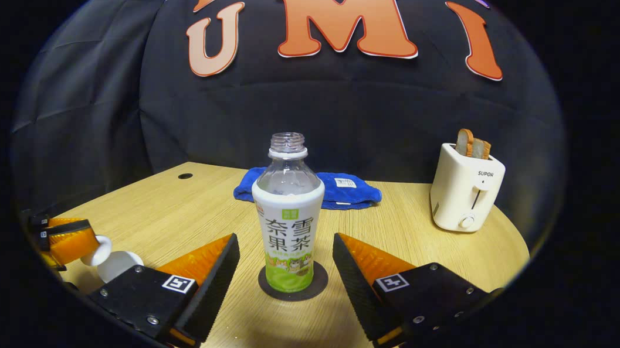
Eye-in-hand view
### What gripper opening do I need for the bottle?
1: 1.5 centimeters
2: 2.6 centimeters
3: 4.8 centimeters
3

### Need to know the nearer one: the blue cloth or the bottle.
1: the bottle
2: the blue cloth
1

